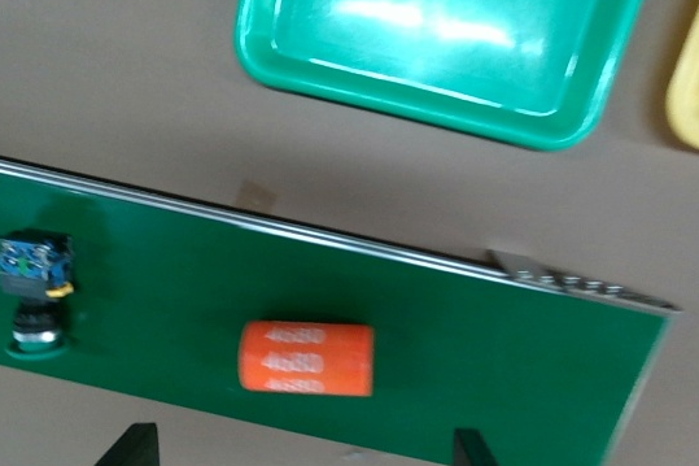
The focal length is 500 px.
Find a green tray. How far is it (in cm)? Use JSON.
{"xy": [488, 40], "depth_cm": 34.6}
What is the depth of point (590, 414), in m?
0.357
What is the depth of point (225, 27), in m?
0.357
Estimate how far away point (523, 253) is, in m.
0.390
